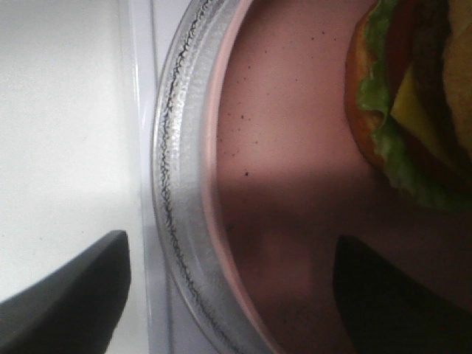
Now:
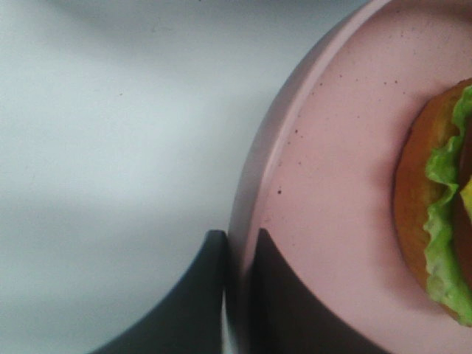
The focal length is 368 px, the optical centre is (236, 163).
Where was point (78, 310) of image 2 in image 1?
out of view
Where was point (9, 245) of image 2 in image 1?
out of view
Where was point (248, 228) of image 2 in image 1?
moved
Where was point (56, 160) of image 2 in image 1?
out of view
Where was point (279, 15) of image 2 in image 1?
out of view
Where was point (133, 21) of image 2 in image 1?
out of view
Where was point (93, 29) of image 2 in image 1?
out of view
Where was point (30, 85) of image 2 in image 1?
out of view
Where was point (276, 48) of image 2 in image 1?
out of view
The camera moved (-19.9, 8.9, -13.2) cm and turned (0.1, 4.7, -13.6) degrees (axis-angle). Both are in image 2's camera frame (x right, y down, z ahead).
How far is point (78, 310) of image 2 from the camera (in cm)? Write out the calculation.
Same point in image 1: out of view, so can't triangulate
Depth: about 22.1 cm
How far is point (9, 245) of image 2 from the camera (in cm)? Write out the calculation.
Same point in image 1: out of view, so can't triangulate
Depth: about 20.1 cm
